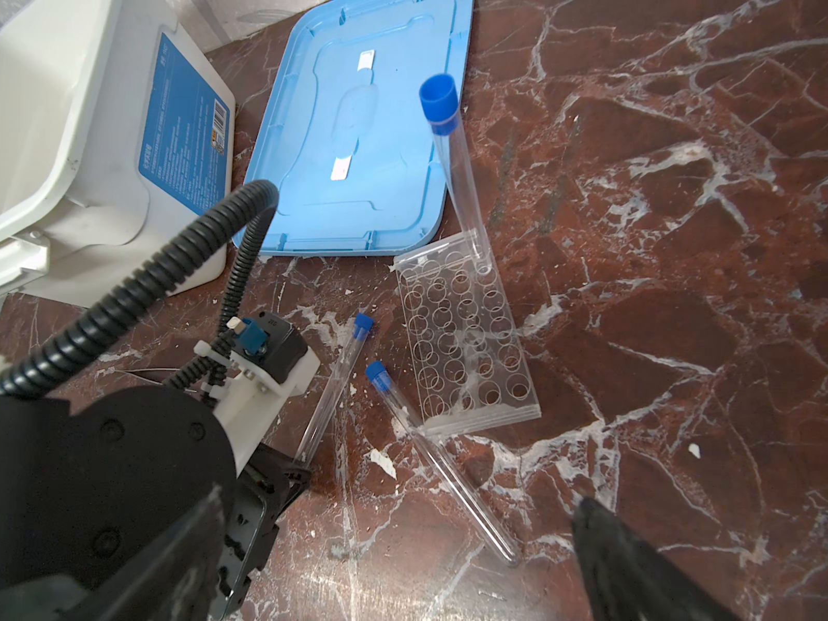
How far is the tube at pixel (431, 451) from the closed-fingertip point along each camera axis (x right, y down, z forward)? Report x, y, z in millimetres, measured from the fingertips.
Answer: (30, 47, 170)
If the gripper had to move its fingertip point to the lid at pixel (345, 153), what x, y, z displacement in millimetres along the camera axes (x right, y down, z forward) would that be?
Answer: (-50, -212, 286)
